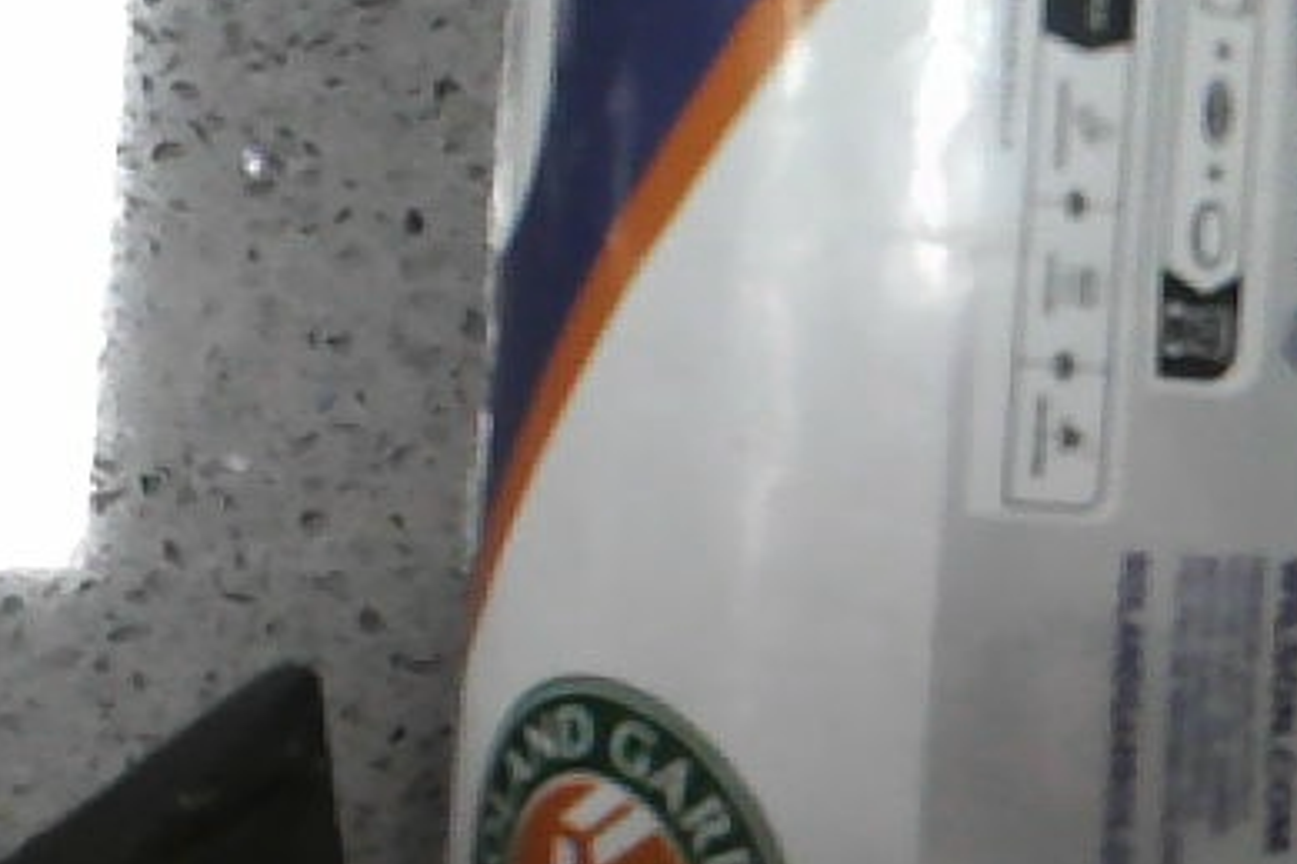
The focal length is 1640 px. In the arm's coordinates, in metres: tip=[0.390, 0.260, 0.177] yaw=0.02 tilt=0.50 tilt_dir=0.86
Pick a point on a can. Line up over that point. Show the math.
Can: at (935, 325)
Going straight down, the gripper lands at: (898, 769)
Offset right in the picture ≈ -0.005 m, after correcting for the viewing angle (in raw pixels, the point is right of the landing spot)
Offset up in the picture ≈ 0.032 m
Picture right, in the arm's axes = (cos(yaw), sin(yaw)) = (cos(0.02), sin(0.02)) = (1.000, 0.020)
Picture up, in the arm's axes = (-sin(yaw), cos(yaw)) = (-0.020, 1.000)
Move = offset right × picture right + offset up × picture up = -0.005 × (1.000, 0.020) + 0.032 × (-0.020, 1.000) = (-0.006, 0.032) m
Target = tip + move = (0.390, 0.260) + (-0.006, 0.032) = (0.384, 0.292) m
Length of the move = √((-0.006)² + 0.032²) = 0.033 m
Lined up before moving (within 0.02 m)? 0.033 ≥ 0.02, so no
